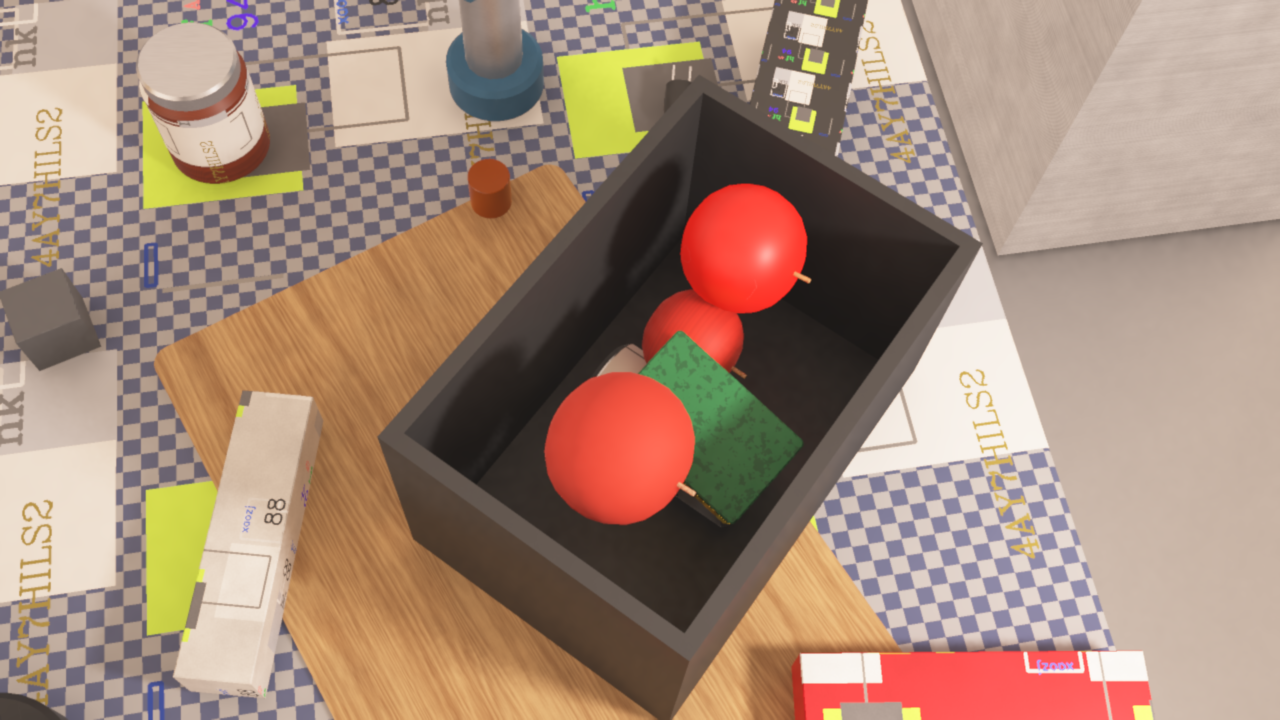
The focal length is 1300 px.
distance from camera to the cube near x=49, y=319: 85.2 cm
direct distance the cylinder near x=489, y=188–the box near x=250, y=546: 29.7 cm
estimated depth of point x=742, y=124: 79.4 cm
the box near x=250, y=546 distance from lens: 79.0 cm
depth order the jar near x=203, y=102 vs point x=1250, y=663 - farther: point x=1250, y=663
